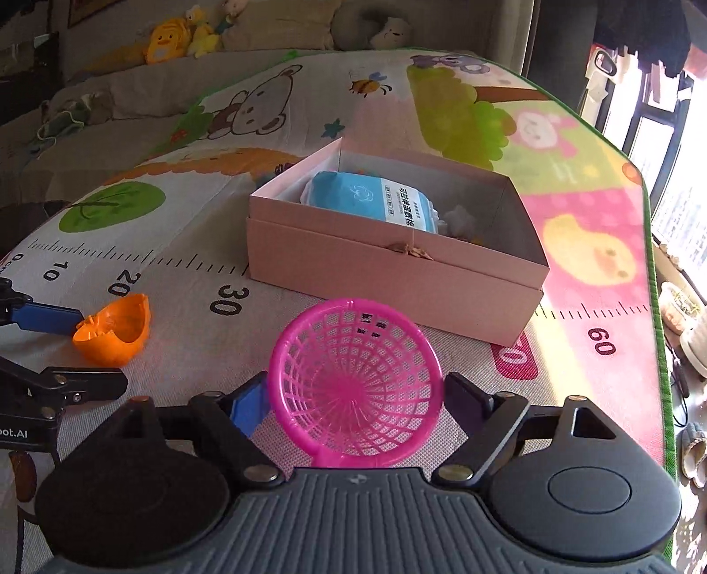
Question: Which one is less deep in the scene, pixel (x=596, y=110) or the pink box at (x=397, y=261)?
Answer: pink box at (x=397, y=261)

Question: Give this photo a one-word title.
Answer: Playtime

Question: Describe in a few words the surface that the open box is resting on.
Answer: colorful children's mat with cartoon animals

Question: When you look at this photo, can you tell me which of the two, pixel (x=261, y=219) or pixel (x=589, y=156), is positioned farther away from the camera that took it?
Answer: pixel (x=589, y=156)

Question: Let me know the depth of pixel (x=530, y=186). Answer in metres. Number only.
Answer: 0.387

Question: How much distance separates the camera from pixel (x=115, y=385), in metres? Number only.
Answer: 0.133

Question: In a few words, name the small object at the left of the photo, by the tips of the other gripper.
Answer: orange plastic cup-like piece

